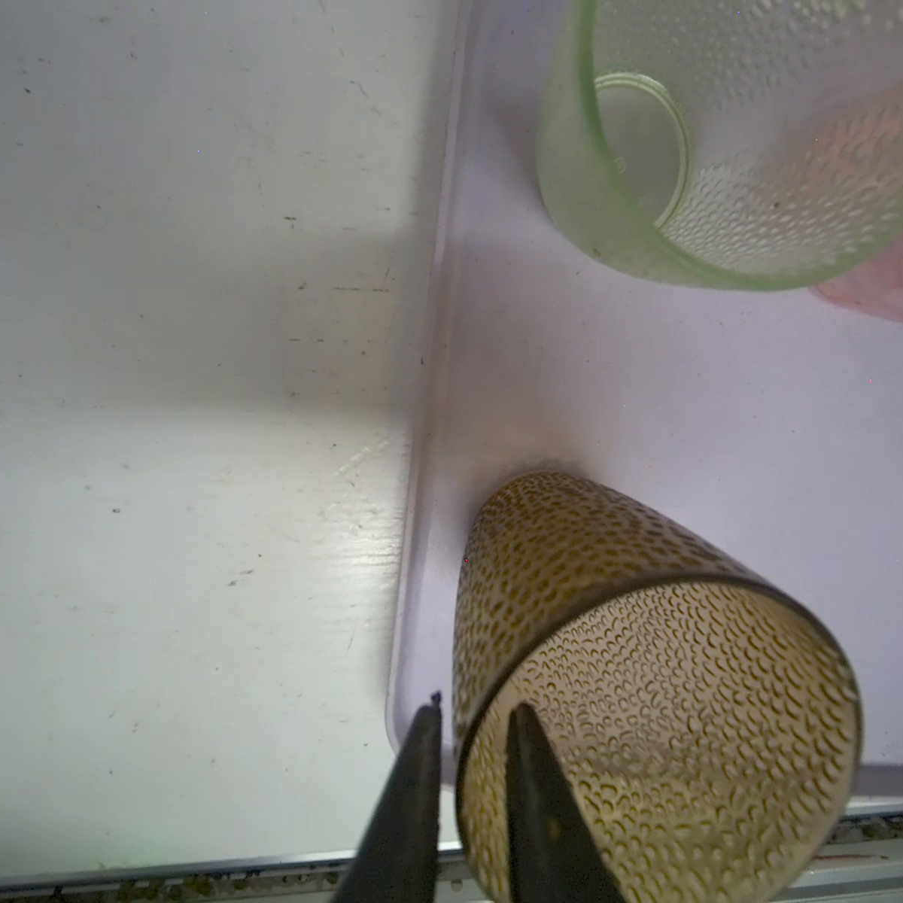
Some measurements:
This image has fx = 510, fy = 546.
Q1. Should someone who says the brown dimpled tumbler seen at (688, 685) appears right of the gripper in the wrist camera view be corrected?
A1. no

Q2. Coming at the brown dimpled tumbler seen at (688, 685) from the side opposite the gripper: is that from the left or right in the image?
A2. right

